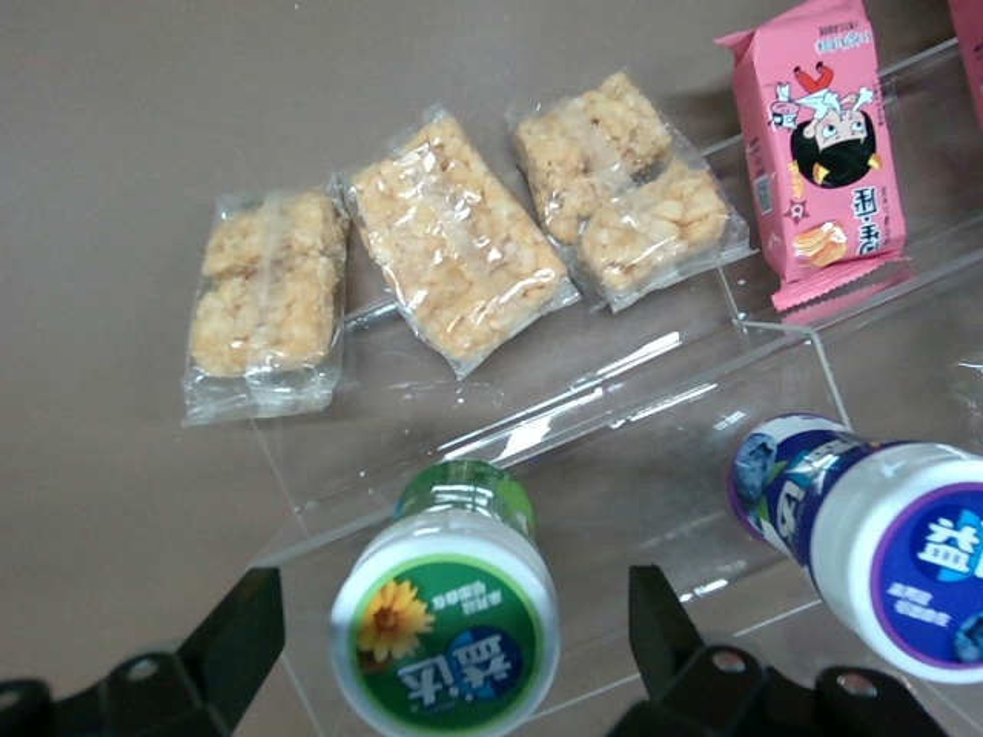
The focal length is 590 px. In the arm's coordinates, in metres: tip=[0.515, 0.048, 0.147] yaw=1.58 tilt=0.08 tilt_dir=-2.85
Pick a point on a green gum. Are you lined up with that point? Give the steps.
Green gum: pixel (452, 625)
Spot straight below the gripper: (461, 572)
Offset right in the image ~ -0.001 m
Offset up in the image ~ -0.004 m
Image right, in the arm's axes = (cos(yaw), sin(yaw)) = (cos(1.58), sin(1.58)) = (-0.009, 1.000)
Image up, in the arm's axes = (-sin(yaw), cos(yaw)) = (-1.000, -0.009)
Move = offset right * image right + offset up * image up = -0.001 * (-0.009, 1.000) + (-0.004) * (-1.000, -0.009) = (0.004, -0.001) m
Goal = tip + move = (0.515, 0.048) + (0.004, -0.001) = (0.519, 0.047) m
Distance to move = sqrt(0.004**2 + (-0.001)**2) = 0.004 m
Lined up (within 0.02 m)? 0.004 < 0.02, so yes
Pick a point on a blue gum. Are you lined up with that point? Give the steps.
Blue gum: pixel (877, 545)
Spot straight below the gripper: (461, 572)
Offset right in the image ~ 0.098 m
Offset up in the image ~ 0.012 m
Image right, in the arm's axes = (cos(yaw), sin(yaw)) = (cos(1.58), sin(1.58)) = (-0.009, 1.000)
Image up, in the arm's axes = (-sin(yaw), cos(yaw)) = (-1.000, -0.009)
Move = offset right * image right + offset up * image up = 0.098 * (-0.009, 1.000) + 0.012 * (-1.000, -0.009) = (-0.013, 0.098) m
Goal = tip + move = (0.515, 0.048) + (-0.013, 0.098) = (0.502, 0.146) m
Distance to move = sqrt((-0.013)**2 + 0.098**2) = 0.099 m
Lined up (within 0.02 m)? 0.099 >= 0.02, so no
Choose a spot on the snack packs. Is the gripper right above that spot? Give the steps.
Snack packs: pixel (447, 238)
Spot straight below the gripper: (461, 572)
Offset right in the image ~ -0.015 m
Offset up in the image ~ 0.107 m
Image right, in the arm's axes = (cos(yaw), sin(yaw)) = (cos(1.58), sin(1.58)) = (-0.009, 1.000)
Image up, in the arm's axes = (-sin(yaw), cos(yaw)) = (-1.000, -0.009)
Move = offset right * image right + offset up * image up = -0.015 * (-0.009, 1.000) + 0.107 * (-1.000, -0.009) = (-0.107, -0.016) m
Goal = tip + move = (0.515, 0.048) + (-0.107, -0.016) = (0.408, 0.032) m
Distance to move = sqrt((-0.107)**2 + (-0.016)**2) = 0.108 m
Lined up (within 0.02 m)? 0.108 >= 0.02, so no
